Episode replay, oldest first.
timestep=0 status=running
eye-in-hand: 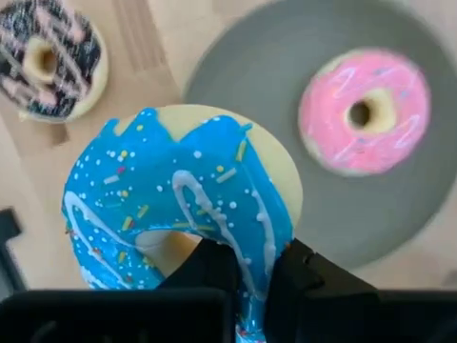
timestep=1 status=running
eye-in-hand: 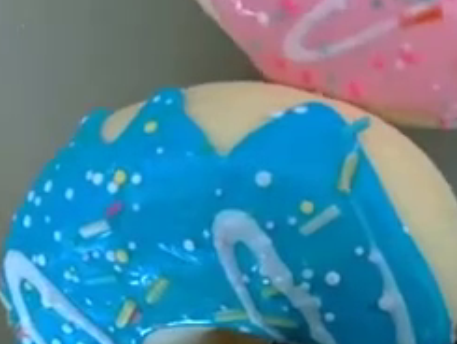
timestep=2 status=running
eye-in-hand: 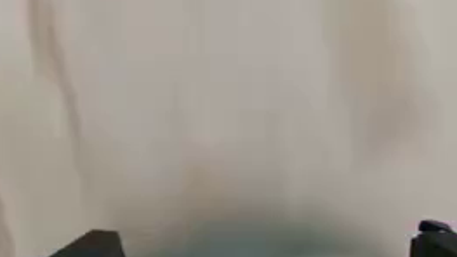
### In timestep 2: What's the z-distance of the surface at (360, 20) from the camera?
about 30.0 cm

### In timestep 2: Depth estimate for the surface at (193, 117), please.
about 28.5 cm

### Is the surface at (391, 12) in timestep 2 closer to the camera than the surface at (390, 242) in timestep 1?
no

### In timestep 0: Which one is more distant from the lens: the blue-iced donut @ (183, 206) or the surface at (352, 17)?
the surface at (352, 17)

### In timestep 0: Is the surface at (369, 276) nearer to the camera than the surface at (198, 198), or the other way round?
the surface at (198, 198)

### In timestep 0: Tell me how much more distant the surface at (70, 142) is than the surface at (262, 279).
about 15.8 cm

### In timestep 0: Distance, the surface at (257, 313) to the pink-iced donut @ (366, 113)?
about 18.1 cm

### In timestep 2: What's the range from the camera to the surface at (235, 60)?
about 28.9 cm

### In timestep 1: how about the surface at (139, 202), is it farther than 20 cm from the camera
no

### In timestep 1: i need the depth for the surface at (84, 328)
about 9.2 cm

